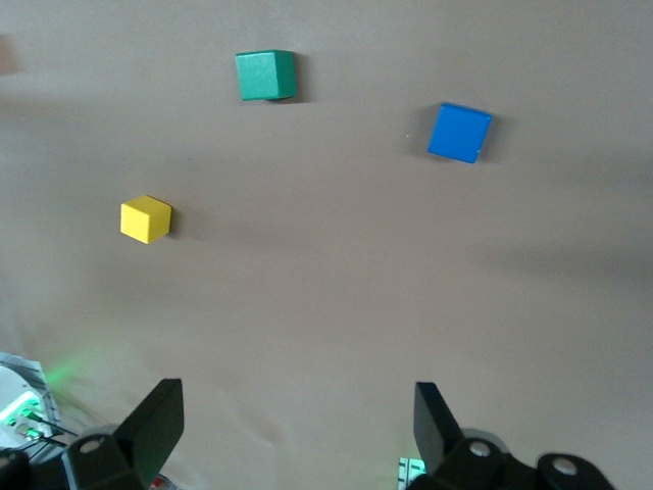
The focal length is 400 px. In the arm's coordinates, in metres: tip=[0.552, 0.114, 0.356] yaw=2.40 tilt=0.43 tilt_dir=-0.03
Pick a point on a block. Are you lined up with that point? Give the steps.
Block: at (266, 71)
Going straight down, the gripper lands at: (413, 188)
Offset right in the picture: about -0.160 m
Offset up in the picture: about 0.130 m
Picture right, in the arm's axes = (cos(yaw), sin(yaw)) = (cos(2.40), sin(2.40)) = (-0.737, 0.675)
Picture up, in the arm's axes = (-sin(yaw), cos(yaw)) = (-0.675, -0.737)
Move = offset right * picture right + offset up * picture up = -0.160 * (-0.737, 0.675) + 0.130 * (-0.675, -0.737) = (0.030, -0.204) m
Goal = tip + move = (0.552, 0.114) + (0.030, -0.204) = (0.582, -0.090) m
Length of the move = sqrt(0.030^2 + (-0.204)^2) = 0.206 m
Lined up (within 0.02 m)? 0.206 >= 0.02, so no
